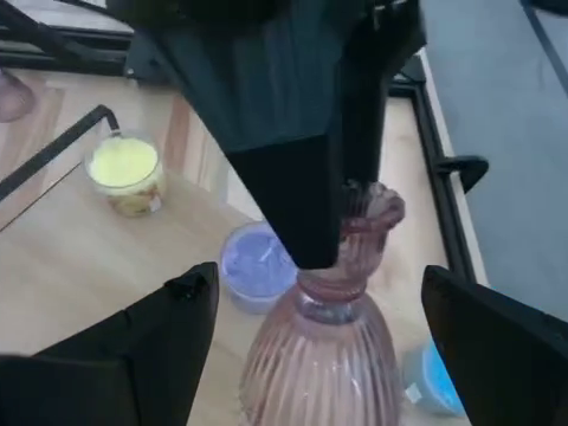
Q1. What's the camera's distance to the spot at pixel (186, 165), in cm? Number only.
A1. 49.8

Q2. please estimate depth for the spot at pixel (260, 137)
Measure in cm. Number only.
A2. 9.5

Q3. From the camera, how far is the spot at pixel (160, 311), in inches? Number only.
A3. 2.9

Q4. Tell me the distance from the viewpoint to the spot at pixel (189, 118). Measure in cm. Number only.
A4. 53.7

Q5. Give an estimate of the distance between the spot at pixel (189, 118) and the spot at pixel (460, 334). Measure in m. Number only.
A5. 0.507

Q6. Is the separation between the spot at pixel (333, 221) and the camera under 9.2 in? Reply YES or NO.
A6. YES

